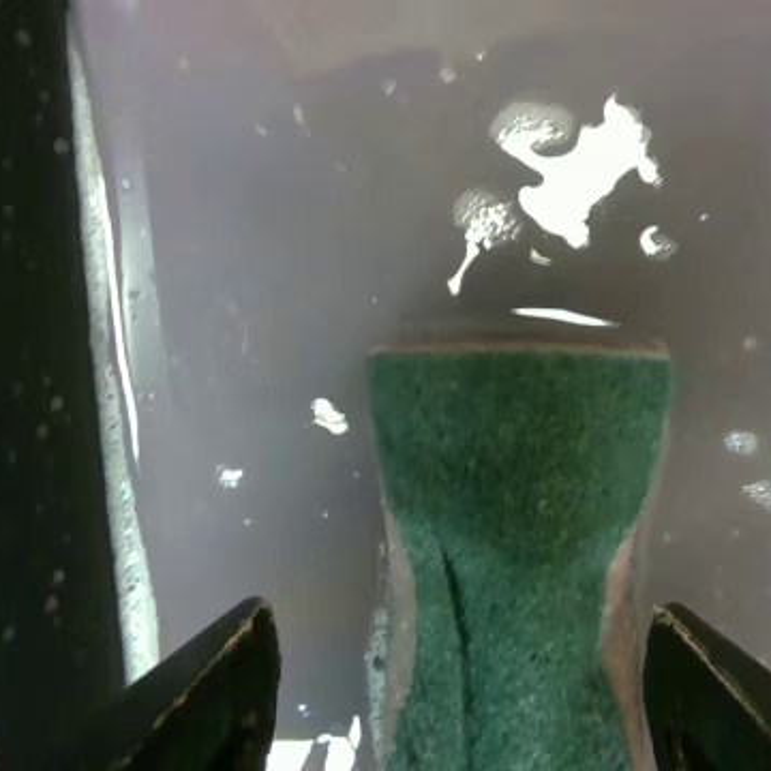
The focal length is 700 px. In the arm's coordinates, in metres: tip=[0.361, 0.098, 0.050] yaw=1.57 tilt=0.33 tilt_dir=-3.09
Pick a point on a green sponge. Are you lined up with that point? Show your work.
Green sponge: pixel (519, 427)
Going straight down, the gripper lands at: (460, 584)
Offset right in the picture ≈ 0.009 m
Offset up in the picture ≈ 0.026 m
Picture right, in the arm's axes = (cos(yaw), sin(yaw)) = (cos(1.57), sin(1.57)) = (0.001, 1.000)
Picture up, in the arm's axes = (-sin(yaw), cos(yaw)) = (-1.000, 0.001)
Move = offset right × picture right + offset up × picture up = 0.009 × (0.001, 1.000) + 0.026 × (-1.000, 0.001) = (-0.026, 0.009) m
New position = tip + move = (0.361, 0.098) + (-0.026, 0.009) = (0.335, 0.107) m
Distance to move = √((-0.026)² + 0.009²) = 0.028 m
Lined up (within 0.02 m)? 0.028 ≥ 0.02, so no
